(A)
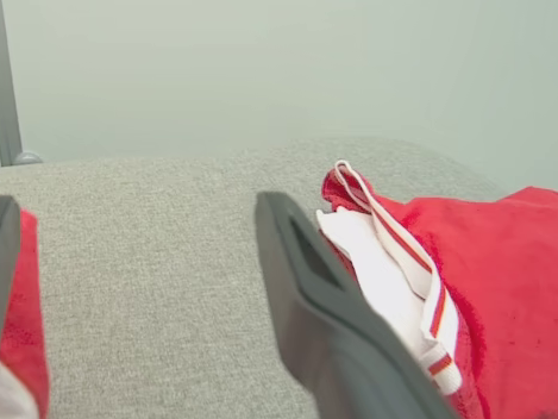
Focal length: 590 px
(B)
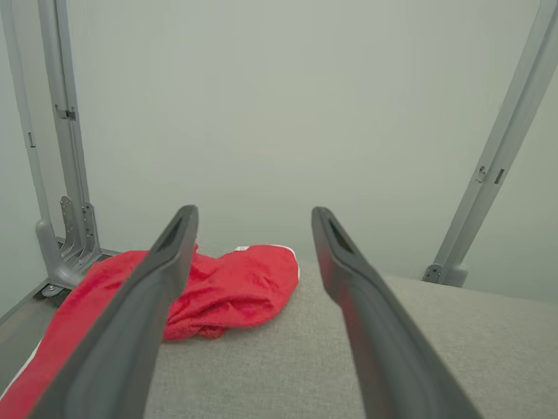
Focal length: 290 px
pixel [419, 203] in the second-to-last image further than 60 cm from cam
Nope.
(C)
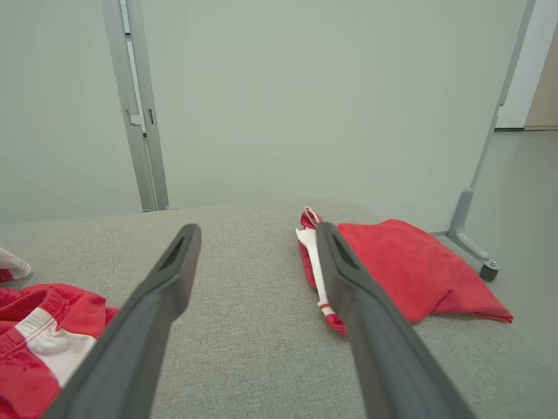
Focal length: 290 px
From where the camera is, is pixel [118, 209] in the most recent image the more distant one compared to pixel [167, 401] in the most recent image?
Yep.
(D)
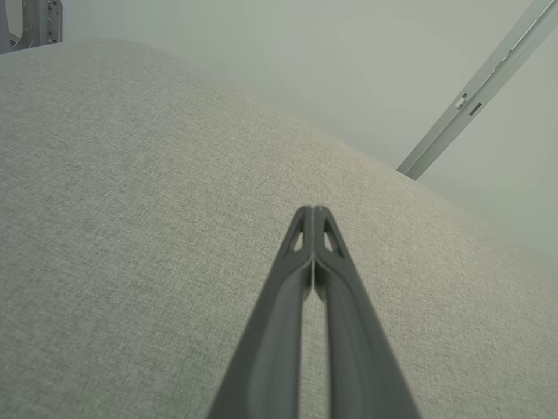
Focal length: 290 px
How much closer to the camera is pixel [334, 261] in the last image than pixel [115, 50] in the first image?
63.1 cm.
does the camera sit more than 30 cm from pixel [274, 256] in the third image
Yep.
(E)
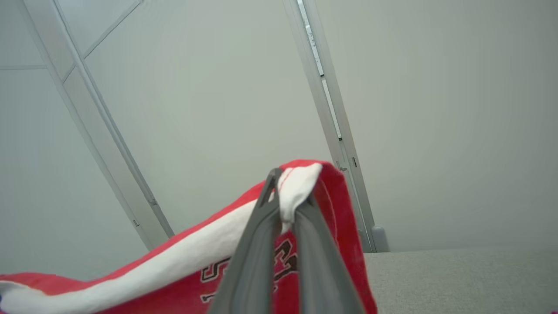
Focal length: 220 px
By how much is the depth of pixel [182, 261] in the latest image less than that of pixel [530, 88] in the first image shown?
80.9 cm.
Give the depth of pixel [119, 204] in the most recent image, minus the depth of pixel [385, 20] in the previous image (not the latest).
45.5 cm.
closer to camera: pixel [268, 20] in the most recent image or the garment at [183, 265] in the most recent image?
The garment at [183, 265] in the most recent image.
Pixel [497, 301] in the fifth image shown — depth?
28.9 cm.
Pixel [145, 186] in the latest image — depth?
106.8 cm.
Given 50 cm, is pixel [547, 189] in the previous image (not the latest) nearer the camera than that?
Nope.
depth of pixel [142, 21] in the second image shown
55.6 cm.
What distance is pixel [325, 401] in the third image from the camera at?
21.4 cm.
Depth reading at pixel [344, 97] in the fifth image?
62.7 cm.
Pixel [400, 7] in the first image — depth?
80.2 cm.
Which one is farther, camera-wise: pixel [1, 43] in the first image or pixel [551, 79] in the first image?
Pixel [551, 79] in the first image.
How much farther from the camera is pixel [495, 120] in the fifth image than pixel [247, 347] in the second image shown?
19.8 cm.
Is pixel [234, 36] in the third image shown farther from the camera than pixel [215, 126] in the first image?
Nope.
